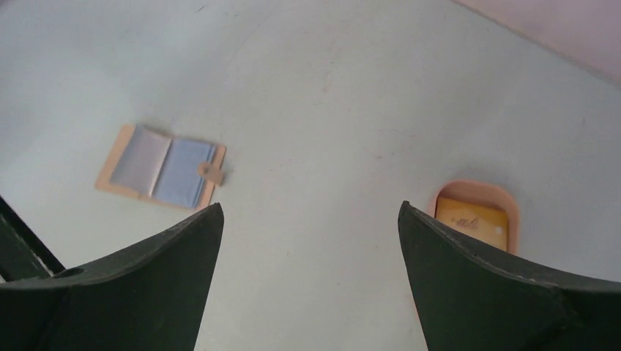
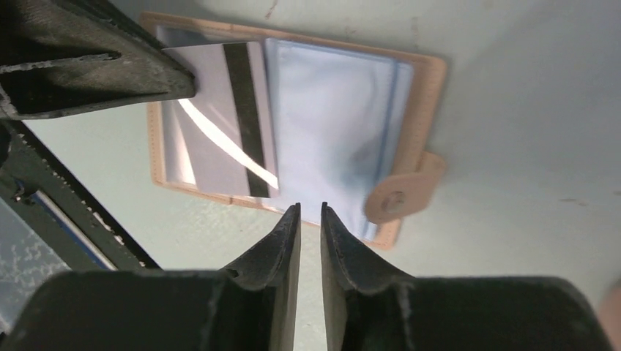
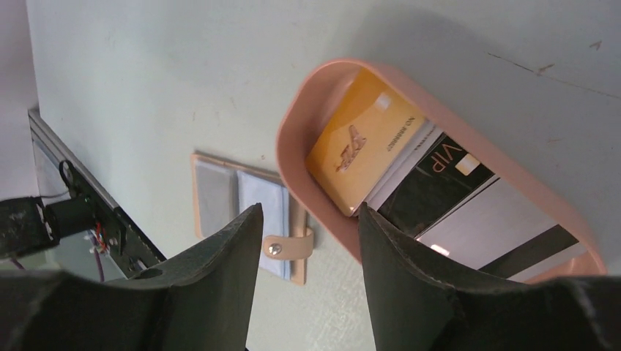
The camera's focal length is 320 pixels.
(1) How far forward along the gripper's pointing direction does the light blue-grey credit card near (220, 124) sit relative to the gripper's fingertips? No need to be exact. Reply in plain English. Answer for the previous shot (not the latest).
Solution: The axial distance from the jaws to the light blue-grey credit card near (220, 124) is 5 centimetres.
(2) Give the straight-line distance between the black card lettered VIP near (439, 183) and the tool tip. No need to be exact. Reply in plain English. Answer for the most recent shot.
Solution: The distance separating the black card lettered VIP near (439, 183) from the fingertips is 9 centimetres.
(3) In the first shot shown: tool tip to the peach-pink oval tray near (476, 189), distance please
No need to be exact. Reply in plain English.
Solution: The separation between the fingertips and the peach-pink oval tray near (476, 189) measures 31 centimetres.
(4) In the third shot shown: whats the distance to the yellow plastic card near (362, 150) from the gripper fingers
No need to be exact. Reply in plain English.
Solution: The Euclidean distance from the gripper fingertips to the yellow plastic card near (362, 150) is 7 centimetres.
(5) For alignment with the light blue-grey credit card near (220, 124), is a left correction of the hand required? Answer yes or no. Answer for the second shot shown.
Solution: yes
